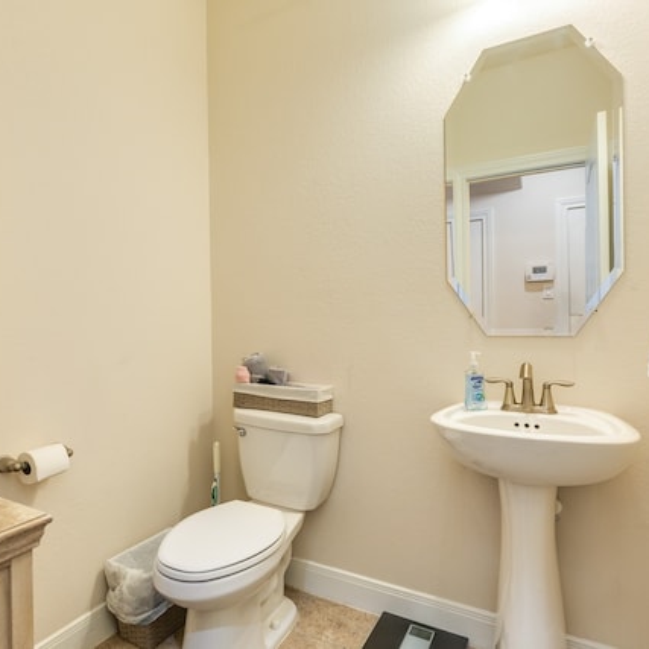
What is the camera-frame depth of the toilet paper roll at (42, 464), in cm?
131.2
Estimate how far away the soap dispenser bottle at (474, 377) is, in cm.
144.4
